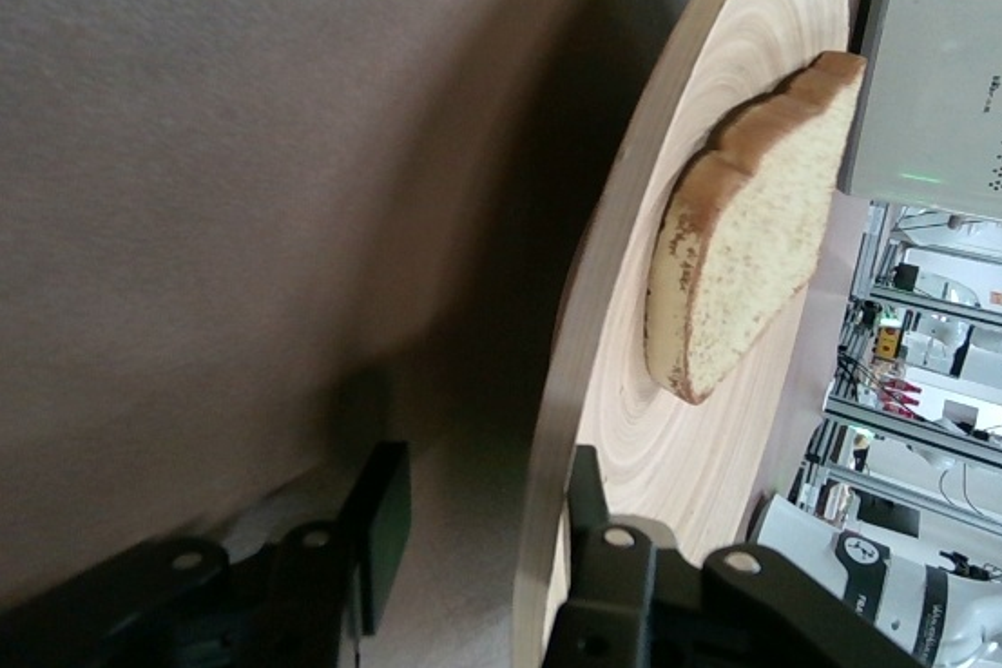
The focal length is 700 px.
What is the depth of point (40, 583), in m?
0.10
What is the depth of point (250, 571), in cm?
11.5
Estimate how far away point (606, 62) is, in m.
0.22
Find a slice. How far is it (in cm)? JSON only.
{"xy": [743, 227], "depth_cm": 25.1}
